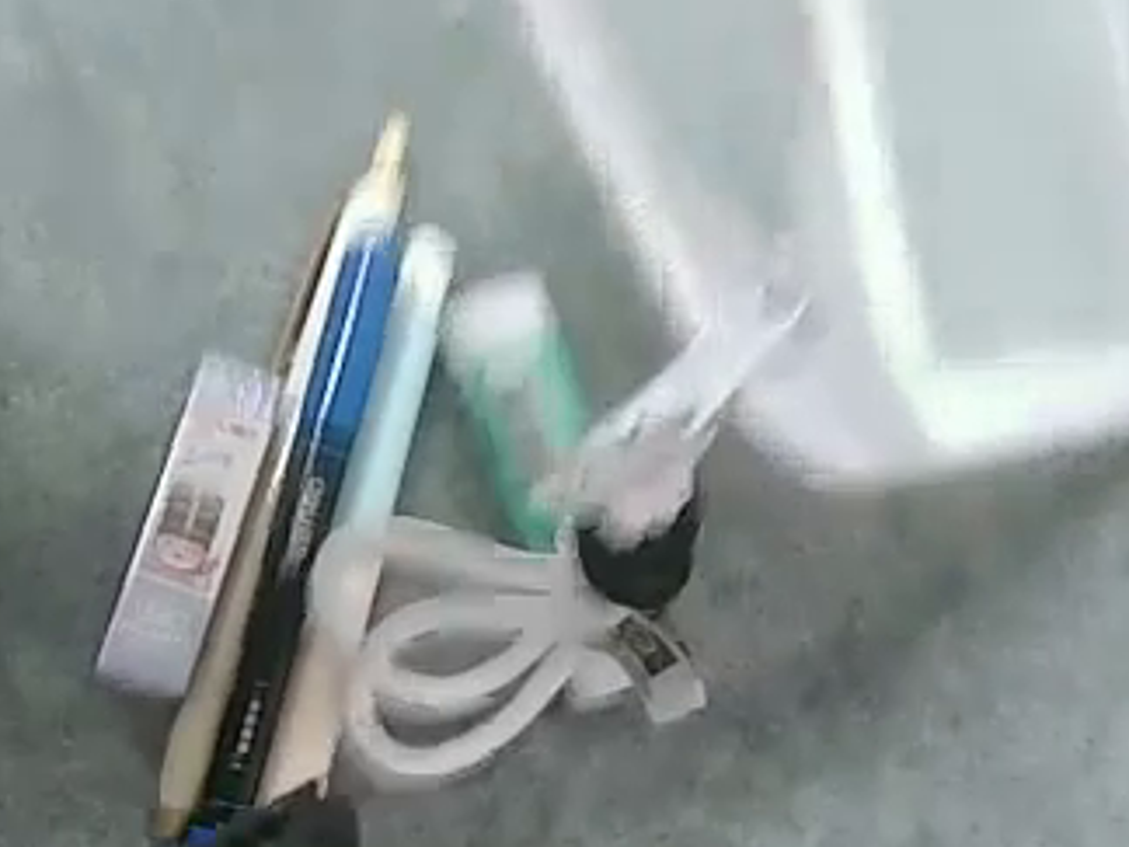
Tap the small eraser at (165, 604) on its left side, camera view. Does the small eraser at (165, 604) end up farther or closer, relative to the blue pen at (350, 343)? Answer: closer
Counting pixel columns from the left edge, does the blue pen at (350, 343) come after the middle column? Answer: no
Suppose the image is cut in two down the middle and only the left piece is saved. Is the small eraser at (165, 604) in the saved piece? Answer: yes
